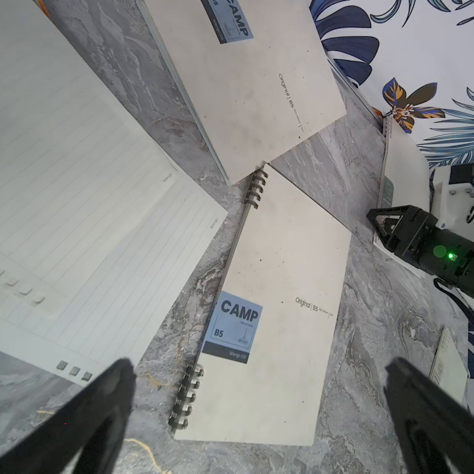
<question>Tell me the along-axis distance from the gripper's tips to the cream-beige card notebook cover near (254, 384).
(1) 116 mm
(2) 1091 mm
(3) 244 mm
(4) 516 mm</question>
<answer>1</answer>
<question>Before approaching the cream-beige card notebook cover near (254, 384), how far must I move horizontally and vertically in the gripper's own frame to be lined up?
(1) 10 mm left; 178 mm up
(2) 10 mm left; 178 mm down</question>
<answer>2</answer>
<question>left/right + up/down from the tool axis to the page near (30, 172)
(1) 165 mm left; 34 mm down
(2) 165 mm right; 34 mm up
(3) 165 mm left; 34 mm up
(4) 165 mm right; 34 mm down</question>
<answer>3</answer>
